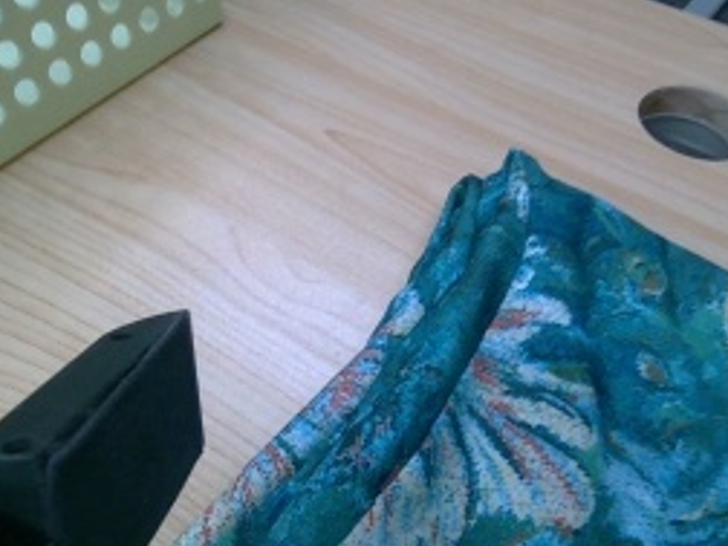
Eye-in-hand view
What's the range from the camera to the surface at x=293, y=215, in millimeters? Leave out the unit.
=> 232
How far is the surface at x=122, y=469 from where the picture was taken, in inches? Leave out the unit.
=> 2.9
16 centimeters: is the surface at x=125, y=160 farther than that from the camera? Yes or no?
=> yes
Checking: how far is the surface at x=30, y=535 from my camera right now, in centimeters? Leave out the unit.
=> 6.1
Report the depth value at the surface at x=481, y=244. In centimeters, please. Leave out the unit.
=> 16.7
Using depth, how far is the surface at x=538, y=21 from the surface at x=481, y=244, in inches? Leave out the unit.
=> 7.6
